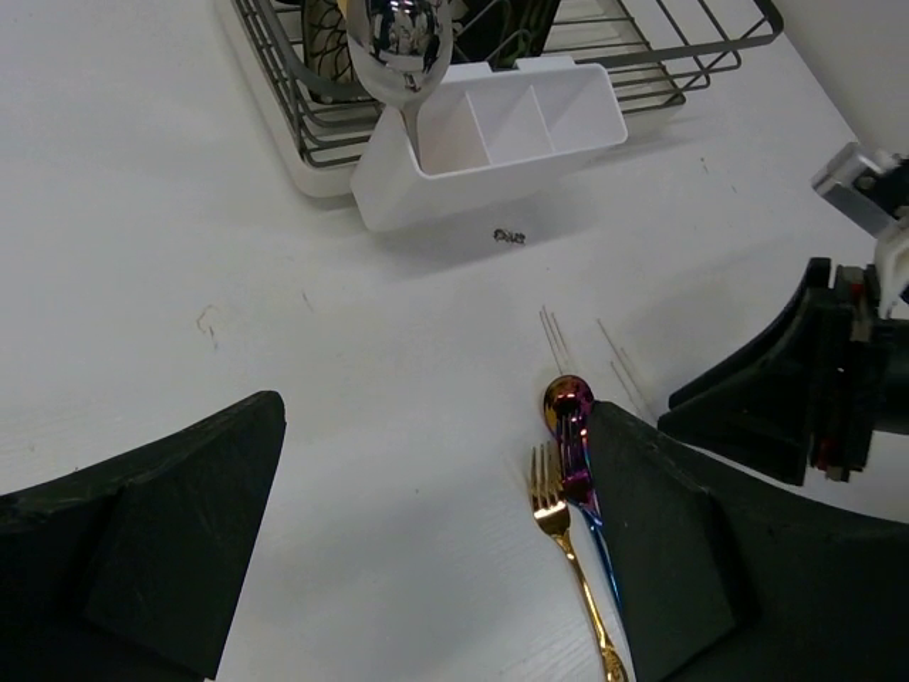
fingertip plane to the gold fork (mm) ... 82
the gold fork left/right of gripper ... right
